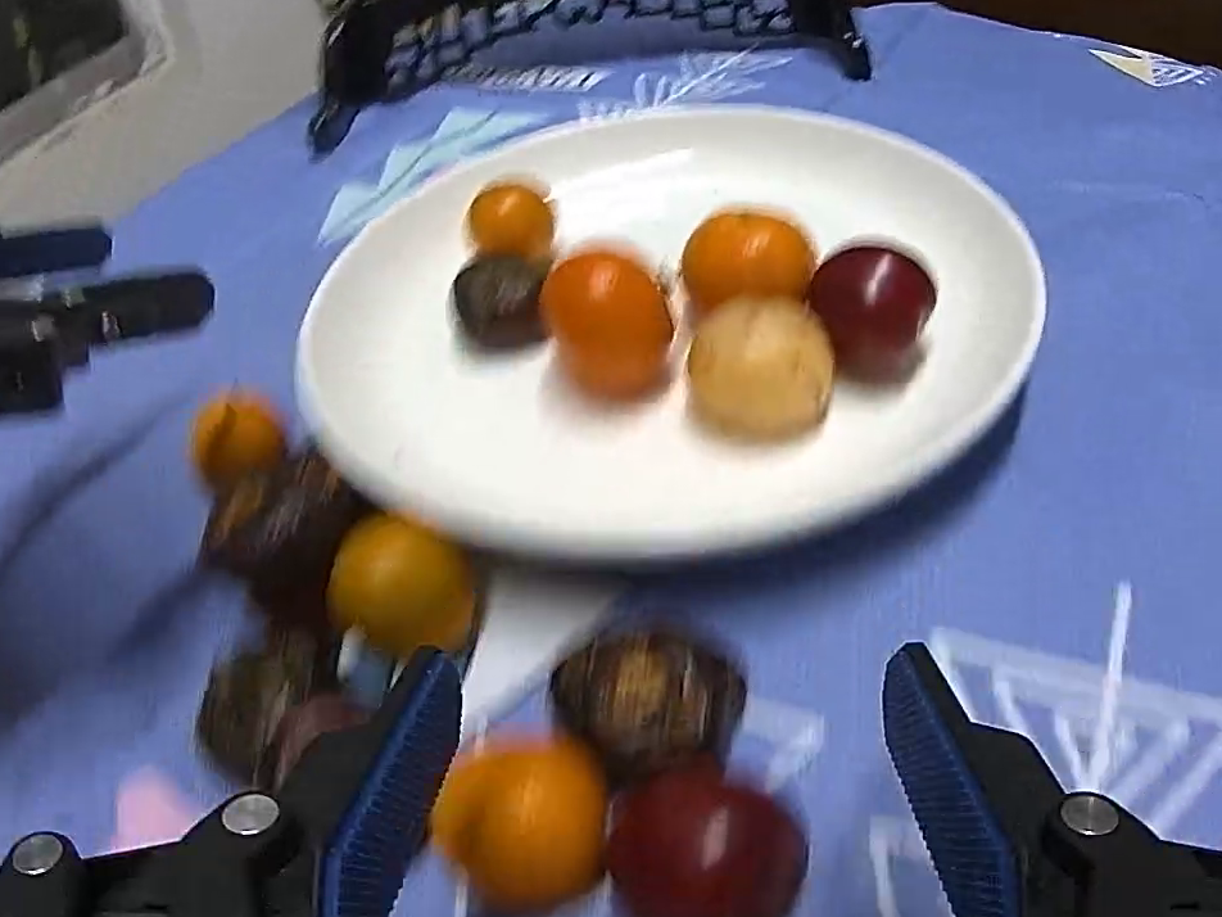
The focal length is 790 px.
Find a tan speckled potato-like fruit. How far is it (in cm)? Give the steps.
Pixel: (759, 366)
Edges: (687, 362), (833, 375)
Apparent size = sqrt((833 - 687)**2 + (375 - 362)**2) = 147 px
True size ~ 4.1 cm
Depth = focal length * true size / apparent size = 790 * 4.1 / 147 = 22.0 cm
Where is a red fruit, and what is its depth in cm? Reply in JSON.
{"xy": [702, 853], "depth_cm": 12.4}
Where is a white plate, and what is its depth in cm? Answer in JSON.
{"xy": [480, 447], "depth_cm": 24.2}
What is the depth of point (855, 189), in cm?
31.5
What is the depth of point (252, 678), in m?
0.17
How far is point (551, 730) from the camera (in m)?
0.18
